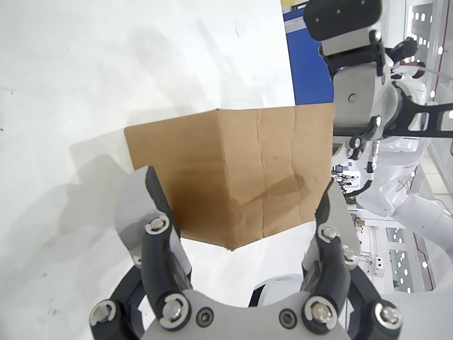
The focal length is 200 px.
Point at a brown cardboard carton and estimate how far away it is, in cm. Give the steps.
Location: (241, 176)
Opposite edges: (228, 109), (237, 247)
Span in the image = √((237 - 228)² + (247 - 109)²) = 138 px
Real span ≈ 7.6 cm
Depth = focal length · real span / span in the image = 200 · 7.6 / 138 = 11.0 cm
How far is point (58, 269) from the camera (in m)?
0.103
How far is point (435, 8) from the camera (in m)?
4.712
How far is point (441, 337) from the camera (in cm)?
29.8
